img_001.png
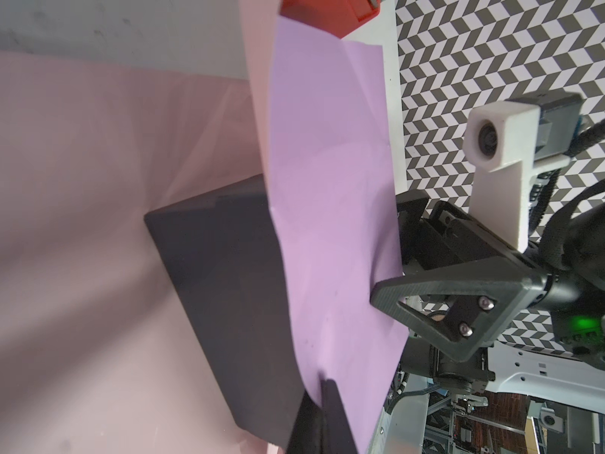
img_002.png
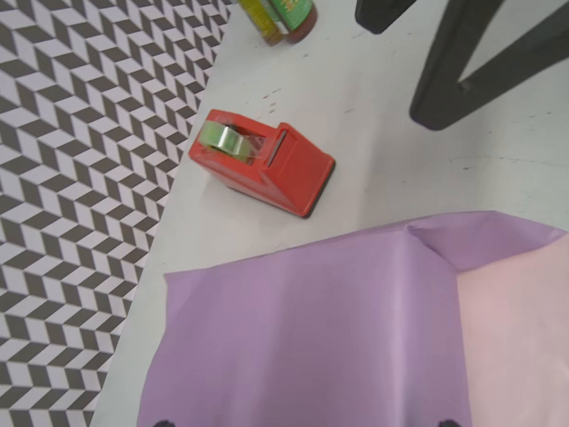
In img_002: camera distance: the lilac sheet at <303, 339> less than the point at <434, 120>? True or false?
False
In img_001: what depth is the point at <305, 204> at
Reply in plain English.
Maybe 3.2 inches.
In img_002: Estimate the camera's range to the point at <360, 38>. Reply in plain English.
14.5 inches.
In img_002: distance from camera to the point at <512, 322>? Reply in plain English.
The camera is 6.9 inches from the point at <512, 322>.
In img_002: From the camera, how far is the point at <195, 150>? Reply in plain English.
I'd estimate 13.8 inches.
